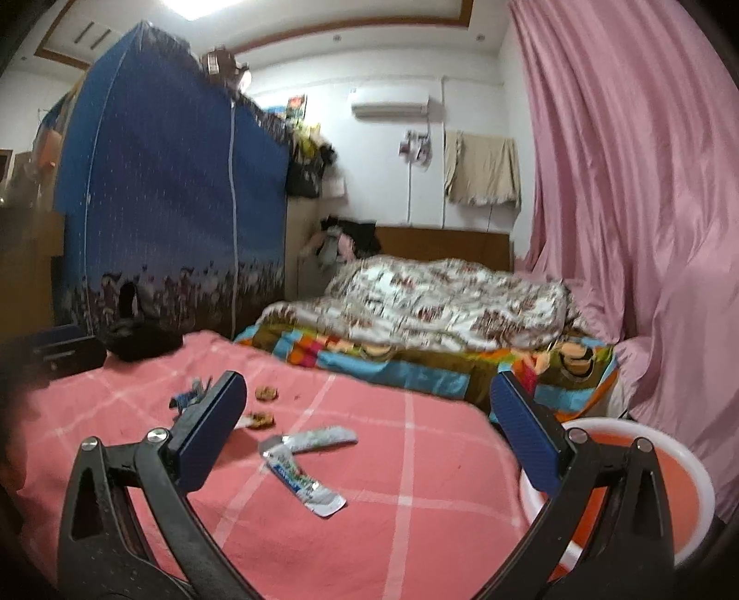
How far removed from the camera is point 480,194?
242.6 centimetres

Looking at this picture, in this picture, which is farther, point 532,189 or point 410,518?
point 532,189

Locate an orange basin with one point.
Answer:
(688,489)

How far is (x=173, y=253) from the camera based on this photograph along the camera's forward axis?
3.113ft

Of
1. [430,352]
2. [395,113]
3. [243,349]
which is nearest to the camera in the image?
[243,349]

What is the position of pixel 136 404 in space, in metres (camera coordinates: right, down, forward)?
(-0.257, 0.125, 0.225)

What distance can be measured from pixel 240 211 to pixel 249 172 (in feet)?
0.891

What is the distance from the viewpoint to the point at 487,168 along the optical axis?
2.367 m

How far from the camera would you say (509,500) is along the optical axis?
0.172 m

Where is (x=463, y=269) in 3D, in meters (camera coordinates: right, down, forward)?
(0.650, -0.156, 1.777)

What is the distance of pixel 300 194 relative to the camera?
6.909ft

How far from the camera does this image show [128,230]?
0.724 m

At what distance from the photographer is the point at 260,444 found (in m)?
0.205

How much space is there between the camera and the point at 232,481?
6.28 inches

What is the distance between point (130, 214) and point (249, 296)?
86.9 cm

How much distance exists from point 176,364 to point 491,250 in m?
2.665

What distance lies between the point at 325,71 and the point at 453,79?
151.4 centimetres

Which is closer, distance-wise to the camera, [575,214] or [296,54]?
[575,214]
